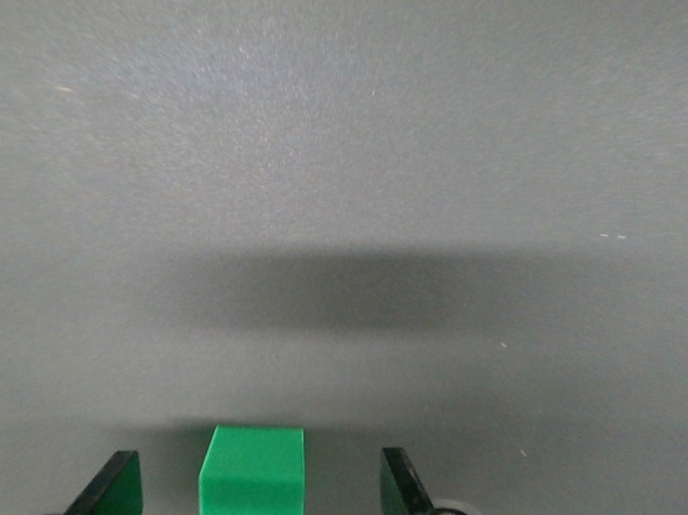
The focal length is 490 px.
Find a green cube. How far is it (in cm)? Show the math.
Pixel: (254, 496)
Edge pixels: (199, 496), (305, 496)
Apparent size = 305 - 199 = 106 px
True size ≈ 3.5 cm
Depth = focal length · true size / apparent size = 490 · 3.5 / 106 = 16.2 cm
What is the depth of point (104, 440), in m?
0.191
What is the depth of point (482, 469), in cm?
19.1
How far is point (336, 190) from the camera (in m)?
0.169
